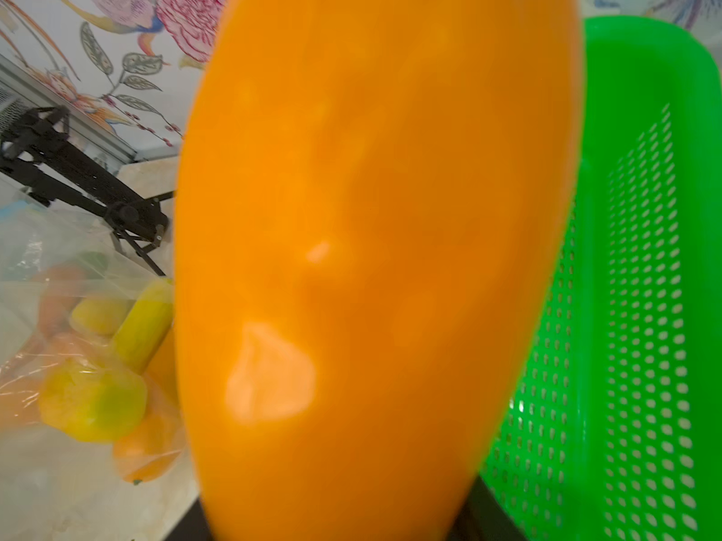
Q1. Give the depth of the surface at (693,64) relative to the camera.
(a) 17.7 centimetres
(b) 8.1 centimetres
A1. a

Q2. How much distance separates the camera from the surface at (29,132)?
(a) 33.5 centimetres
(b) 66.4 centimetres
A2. a

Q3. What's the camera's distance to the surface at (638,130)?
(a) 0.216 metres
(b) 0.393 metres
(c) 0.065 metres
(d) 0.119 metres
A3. a

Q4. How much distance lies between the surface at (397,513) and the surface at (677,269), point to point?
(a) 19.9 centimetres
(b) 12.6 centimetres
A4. a

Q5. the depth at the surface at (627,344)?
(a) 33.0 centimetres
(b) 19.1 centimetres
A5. b

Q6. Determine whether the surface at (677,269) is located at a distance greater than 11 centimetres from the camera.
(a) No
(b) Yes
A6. b

